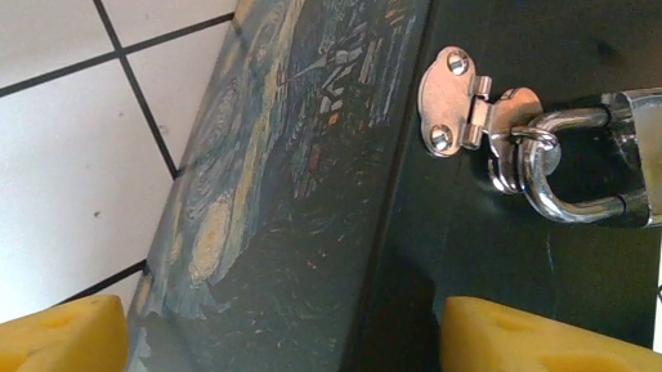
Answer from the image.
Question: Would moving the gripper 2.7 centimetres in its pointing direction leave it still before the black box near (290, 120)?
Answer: Yes

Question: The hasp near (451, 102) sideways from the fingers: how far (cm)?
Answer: 3.3 centimetres to the right

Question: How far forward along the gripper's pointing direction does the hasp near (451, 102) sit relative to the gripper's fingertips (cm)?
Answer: 2.4 centimetres

